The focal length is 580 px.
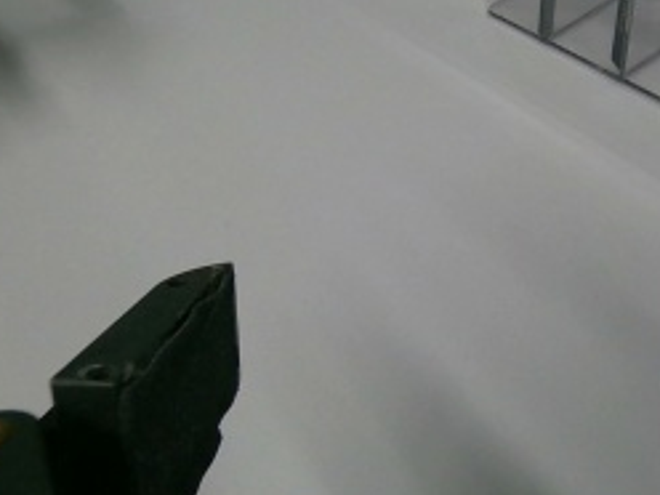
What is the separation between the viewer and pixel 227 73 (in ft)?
0.980

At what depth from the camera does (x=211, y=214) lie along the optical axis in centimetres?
23.7

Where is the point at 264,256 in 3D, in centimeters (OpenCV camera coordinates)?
(-2.3, 0.3, 21.5)

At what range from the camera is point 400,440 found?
15.8 centimetres

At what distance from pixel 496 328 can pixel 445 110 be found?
0.345ft

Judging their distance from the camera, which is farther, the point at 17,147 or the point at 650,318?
the point at 17,147

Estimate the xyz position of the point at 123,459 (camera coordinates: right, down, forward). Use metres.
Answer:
(-0.023, 0.024, 0.067)

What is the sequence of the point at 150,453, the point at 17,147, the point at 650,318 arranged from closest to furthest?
1. the point at 150,453
2. the point at 650,318
3. the point at 17,147

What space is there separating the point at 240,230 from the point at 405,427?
104mm

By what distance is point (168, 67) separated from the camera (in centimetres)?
31.8

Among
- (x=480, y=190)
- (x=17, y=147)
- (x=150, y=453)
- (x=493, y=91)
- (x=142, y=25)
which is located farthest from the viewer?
(x=142, y=25)

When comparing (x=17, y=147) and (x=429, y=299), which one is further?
(x=17, y=147)

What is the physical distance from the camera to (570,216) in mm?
186

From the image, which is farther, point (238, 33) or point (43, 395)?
point (238, 33)

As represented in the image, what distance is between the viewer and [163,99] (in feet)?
0.983

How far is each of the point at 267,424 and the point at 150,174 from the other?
138 mm

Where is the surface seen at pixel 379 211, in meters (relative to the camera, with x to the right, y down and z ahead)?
(0.019, -0.013, 0.212)

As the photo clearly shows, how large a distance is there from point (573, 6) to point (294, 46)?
0.138m

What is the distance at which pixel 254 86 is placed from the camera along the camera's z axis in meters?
0.286

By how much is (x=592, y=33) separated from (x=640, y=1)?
0.083 feet

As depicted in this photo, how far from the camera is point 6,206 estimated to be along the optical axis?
11.02 inches

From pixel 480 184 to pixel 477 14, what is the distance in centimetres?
11.2

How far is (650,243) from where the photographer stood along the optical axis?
171 millimetres
